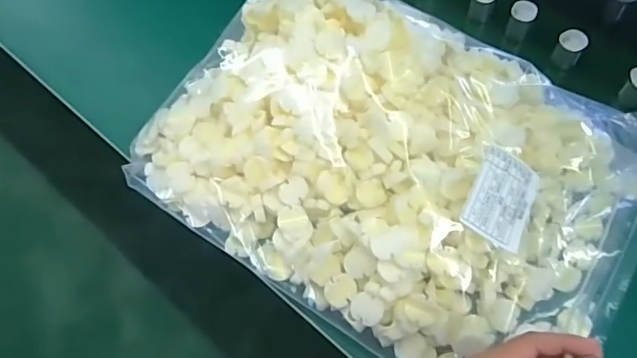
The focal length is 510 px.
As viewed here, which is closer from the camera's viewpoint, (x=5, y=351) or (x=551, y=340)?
(x=551, y=340)

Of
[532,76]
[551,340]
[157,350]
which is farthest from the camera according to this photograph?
[157,350]

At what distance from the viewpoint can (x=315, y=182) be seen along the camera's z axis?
1.552 feet

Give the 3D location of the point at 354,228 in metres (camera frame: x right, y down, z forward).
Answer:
(0.031, 0.041, 0.428)

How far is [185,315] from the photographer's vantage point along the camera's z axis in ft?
3.945

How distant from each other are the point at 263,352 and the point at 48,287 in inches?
22.25

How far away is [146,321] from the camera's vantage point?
1210 mm

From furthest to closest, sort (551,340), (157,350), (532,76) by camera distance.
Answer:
(157,350)
(532,76)
(551,340)

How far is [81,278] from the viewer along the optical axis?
1.298 meters

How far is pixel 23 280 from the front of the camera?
4.377 ft

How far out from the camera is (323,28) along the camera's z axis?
1.606 ft

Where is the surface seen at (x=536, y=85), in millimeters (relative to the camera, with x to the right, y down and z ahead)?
(213, -91, 478)

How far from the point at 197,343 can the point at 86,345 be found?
259 mm

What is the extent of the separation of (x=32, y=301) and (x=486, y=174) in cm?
124.0

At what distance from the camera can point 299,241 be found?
0.454 metres

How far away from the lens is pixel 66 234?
4.556ft

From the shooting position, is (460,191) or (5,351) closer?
(460,191)

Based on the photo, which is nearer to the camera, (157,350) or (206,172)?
(206,172)

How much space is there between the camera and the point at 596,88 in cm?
71.3

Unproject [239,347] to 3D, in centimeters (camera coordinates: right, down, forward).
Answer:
(-17.4, 37.8, 117.7)

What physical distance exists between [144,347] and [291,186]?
2.906 ft

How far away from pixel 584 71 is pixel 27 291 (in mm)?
1323

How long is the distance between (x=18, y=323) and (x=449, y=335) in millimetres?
1207
